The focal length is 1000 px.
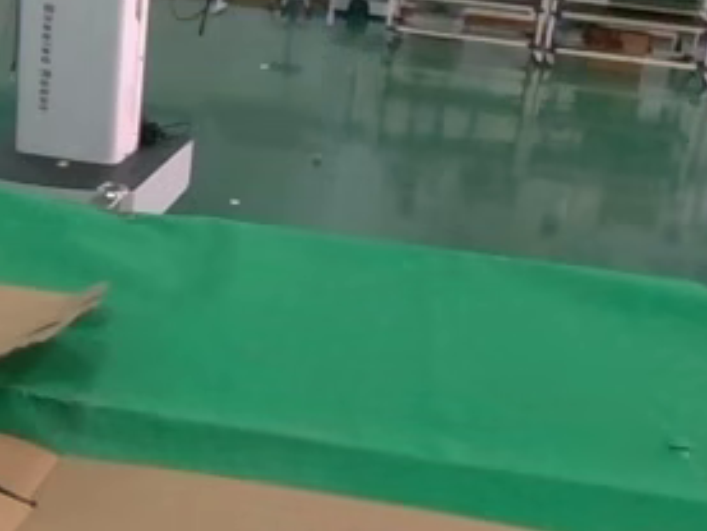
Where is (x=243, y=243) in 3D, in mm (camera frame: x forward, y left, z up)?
(764, 85, 17)

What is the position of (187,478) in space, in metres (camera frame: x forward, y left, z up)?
(0.471, 0.078, -0.099)

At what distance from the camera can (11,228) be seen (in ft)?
2.426

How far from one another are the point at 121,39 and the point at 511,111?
9.352ft

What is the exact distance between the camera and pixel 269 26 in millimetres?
6120

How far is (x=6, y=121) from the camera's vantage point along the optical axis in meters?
3.824

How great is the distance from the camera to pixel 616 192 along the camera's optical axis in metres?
4.004

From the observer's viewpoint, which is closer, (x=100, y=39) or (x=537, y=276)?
(x=537, y=276)

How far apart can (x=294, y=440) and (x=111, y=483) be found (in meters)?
0.106

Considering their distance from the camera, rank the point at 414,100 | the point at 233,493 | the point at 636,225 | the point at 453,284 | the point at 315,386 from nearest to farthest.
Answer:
the point at 233,493, the point at 315,386, the point at 453,284, the point at 636,225, the point at 414,100

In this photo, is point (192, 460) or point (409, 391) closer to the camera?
point (192, 460)

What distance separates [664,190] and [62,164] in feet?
8.137

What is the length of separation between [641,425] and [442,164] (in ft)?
11.462

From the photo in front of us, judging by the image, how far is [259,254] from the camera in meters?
0.754

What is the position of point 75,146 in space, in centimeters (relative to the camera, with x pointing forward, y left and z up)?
(258.4, 73.8, 31.4)

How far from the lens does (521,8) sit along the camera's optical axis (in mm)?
6095

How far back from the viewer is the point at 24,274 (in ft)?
2.207

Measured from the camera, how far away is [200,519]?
44.0 centimetres

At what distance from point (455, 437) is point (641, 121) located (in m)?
4.821

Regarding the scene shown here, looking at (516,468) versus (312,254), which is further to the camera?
(312,254)

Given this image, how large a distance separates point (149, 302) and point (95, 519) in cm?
24.4

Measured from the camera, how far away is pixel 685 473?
55.1 cm

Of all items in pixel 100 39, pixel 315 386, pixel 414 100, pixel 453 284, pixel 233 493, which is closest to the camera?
pixel 233 493
